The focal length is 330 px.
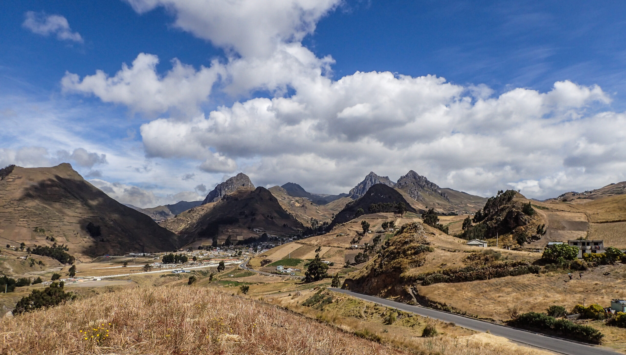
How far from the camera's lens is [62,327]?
9.62 metres

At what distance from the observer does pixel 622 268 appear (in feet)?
110

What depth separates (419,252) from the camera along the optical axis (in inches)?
2184

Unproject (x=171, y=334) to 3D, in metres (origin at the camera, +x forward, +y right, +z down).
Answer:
(10.13, -4.37, 4.83)

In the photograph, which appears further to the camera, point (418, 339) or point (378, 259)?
point (378, 259)

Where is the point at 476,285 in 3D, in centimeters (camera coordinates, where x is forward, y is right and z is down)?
(3941, 1962, 1295)

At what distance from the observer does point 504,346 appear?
21172 mm

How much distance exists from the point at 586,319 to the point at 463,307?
35.4 ft

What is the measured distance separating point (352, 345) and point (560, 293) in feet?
99.1

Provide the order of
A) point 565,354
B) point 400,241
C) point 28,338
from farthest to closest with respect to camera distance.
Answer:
point 400,241, point 565,354, point 28,338

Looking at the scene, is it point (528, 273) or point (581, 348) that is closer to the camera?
point (581, 348)

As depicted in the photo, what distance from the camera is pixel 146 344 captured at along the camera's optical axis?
930 cm

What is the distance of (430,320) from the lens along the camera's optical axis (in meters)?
28.0

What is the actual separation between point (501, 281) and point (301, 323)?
3158 cm

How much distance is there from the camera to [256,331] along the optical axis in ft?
37.4

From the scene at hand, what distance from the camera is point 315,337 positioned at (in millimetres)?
12539

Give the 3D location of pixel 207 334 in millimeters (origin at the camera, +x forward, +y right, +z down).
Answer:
(10539, -3366, 5031)

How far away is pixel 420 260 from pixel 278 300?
102ft

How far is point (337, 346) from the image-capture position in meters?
11.8

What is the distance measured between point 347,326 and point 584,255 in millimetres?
35729

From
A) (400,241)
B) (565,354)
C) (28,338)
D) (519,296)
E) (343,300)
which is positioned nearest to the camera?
(28,338)

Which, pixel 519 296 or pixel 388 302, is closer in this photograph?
pixel 519 296

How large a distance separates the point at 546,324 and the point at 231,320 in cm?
2704
